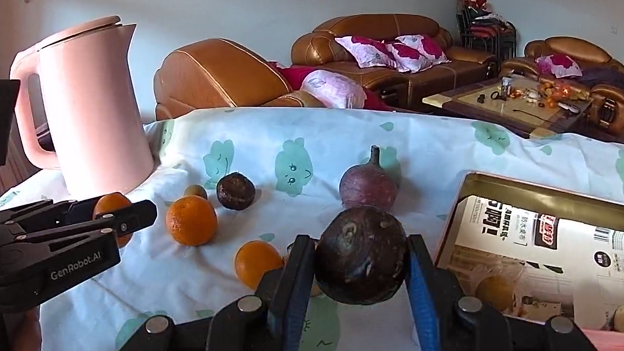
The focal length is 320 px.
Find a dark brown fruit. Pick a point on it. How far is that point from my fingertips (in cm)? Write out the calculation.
Where the fingertips would meet: pixel (358, 249), depth ~ 12.9 cm
Dark brown fruit: pixel (359, 264), depth ~ 10.2 cm
Forward = object depth - fingertip depth = 10.2 - 12.9 = -2.7 cm
Right of the fingertips ~ 0.0 cm
Down from the fingertips ~ -0.3 cm
Total distance = sqrt(forward**2 + right**2 + down**2) = sqrt((-2.7)**2 + 0.0**2 + (-0.3)**2) = 2.7 cm
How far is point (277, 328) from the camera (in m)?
0.071
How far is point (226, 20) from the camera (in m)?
2.106
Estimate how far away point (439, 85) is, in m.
2.552
